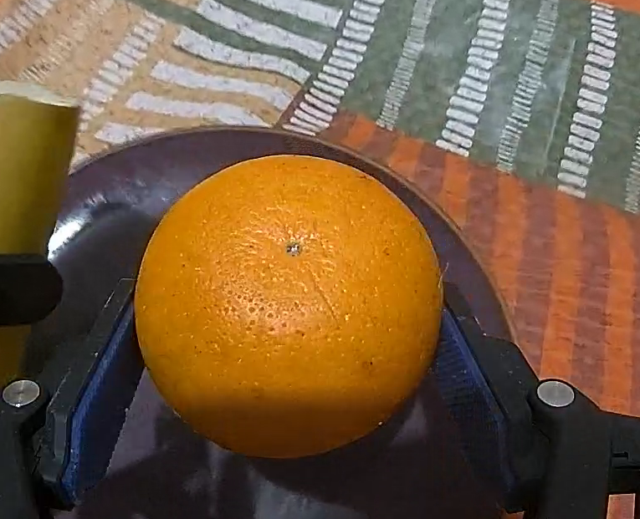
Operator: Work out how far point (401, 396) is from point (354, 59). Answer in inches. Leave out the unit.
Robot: 8.1
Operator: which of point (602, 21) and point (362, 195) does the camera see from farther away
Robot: point (602, 21)
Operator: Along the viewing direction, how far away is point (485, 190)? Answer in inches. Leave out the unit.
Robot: 7.8
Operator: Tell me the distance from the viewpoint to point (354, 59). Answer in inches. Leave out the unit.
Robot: 10.0
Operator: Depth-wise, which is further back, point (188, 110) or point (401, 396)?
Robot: point (188, 110)
